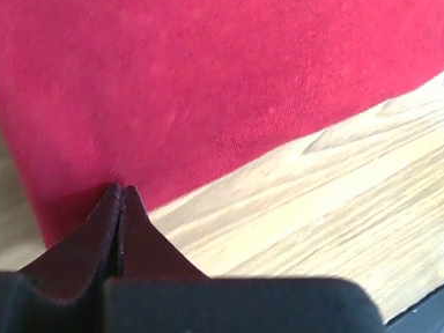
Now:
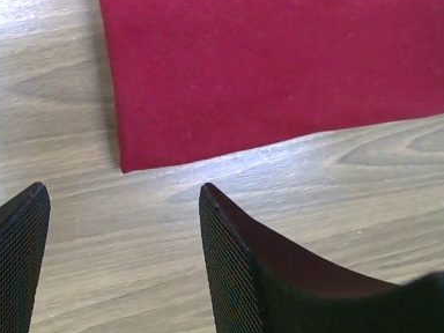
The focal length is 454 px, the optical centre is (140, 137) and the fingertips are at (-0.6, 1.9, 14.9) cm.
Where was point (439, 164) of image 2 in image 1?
[404, 125]
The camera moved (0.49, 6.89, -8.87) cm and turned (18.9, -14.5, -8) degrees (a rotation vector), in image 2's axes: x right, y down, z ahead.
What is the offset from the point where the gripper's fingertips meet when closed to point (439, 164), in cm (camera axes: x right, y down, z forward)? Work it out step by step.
Same point in image 1: (404, 125)
Lens distortion: small
Without the rotation = (404, 125) rotated by (-18.9, 14.5, 8) degrees = (604, 354)
Disparity in y = 354 - 164 = 190 px
Pixels from centre = 354 - 137 = 217 px
Depth = (focal length * move down - pixels from centre * move ahead) / disparity = (454 * 6.89 - 217 * (-8.87)) / 190 = (3128.06 - (-1924.79)) / 190 = 5052.85 / 190 = 26.6 cm
Right of the camera: about 17.8 cm
Down from the camera: about 1.6 cm
Offset = (right, down, depth) - fingertips = (17.8, 1.6, 26.6) - (-0.6, 1.9, 14.9) = (18.4, -0.3, 11.7) cm
Between the fingers? no
